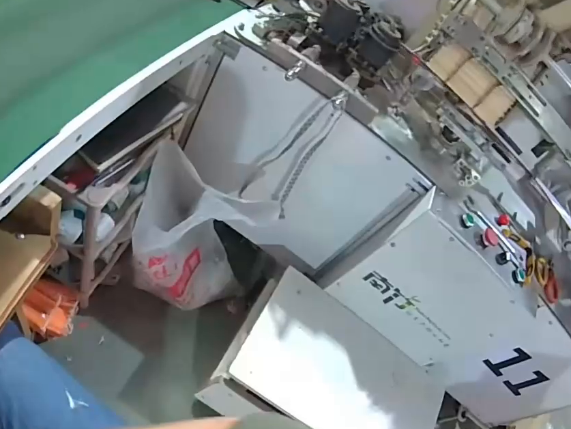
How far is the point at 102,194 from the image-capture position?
2.031ft

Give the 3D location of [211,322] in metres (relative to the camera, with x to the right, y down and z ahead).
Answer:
(-0.215, 0.314, 1.174)

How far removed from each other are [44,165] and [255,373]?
2.000 feet

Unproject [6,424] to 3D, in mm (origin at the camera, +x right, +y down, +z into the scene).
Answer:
(-341, 251, 382)

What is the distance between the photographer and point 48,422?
39.1cm

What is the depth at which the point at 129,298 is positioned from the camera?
1.066 metres

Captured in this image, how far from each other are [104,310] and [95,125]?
0.657m

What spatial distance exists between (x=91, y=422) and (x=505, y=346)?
99.4 cm

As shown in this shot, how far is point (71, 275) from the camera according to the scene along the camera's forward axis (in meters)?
0.918

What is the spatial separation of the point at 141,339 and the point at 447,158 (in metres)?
0.887

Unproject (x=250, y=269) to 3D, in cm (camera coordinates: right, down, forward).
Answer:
(-10.8, 17.0, 127.7)

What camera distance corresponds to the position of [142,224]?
671mm

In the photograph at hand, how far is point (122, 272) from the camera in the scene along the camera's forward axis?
109.4cm

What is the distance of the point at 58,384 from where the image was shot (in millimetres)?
433

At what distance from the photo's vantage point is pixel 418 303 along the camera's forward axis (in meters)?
0.935

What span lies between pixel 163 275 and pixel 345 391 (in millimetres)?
513

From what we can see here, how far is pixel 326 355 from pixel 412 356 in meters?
0.284

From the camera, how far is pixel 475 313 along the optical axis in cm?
89.5
